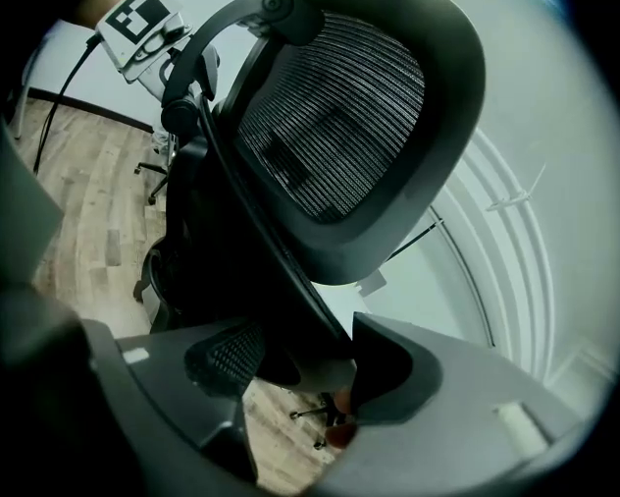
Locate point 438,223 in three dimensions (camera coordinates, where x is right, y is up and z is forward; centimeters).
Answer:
(118.9, 22.7, 111.6)

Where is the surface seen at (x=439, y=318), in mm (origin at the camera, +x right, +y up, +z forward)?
(1289, -712, 1132)

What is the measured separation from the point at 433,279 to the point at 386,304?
519 mm

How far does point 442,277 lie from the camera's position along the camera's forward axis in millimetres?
1124

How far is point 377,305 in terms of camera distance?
1352mm

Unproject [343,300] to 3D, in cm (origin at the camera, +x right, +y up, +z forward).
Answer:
(20.6, -31.5, 87.0)

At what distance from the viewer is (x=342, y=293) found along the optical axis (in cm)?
91.9

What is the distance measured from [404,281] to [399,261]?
19.7 cm

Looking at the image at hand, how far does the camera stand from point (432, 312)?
1159 mm

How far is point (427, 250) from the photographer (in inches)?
46.27

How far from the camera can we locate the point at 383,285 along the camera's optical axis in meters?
1.07

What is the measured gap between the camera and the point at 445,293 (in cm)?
111.1

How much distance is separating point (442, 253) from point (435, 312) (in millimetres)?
588

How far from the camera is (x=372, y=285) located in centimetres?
109.9

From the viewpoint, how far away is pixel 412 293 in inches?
48.48
